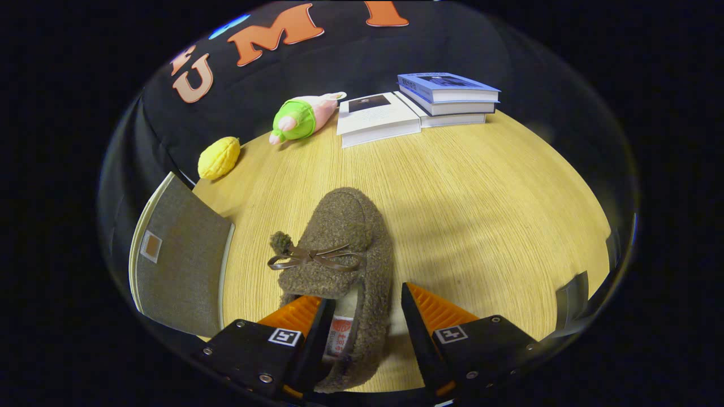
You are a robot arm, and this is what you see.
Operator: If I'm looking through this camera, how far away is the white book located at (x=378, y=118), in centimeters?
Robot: 33.5 centimeters
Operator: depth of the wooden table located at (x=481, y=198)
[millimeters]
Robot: 213 millimeters
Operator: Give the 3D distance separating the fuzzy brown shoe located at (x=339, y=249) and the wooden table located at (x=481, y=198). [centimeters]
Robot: 19.4 centimeters
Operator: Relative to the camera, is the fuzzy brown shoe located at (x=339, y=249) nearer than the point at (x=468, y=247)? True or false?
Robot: True
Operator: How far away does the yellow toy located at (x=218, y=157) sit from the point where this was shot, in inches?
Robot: 16.3 inches
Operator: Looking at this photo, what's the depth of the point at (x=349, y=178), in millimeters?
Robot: 294 millimeters
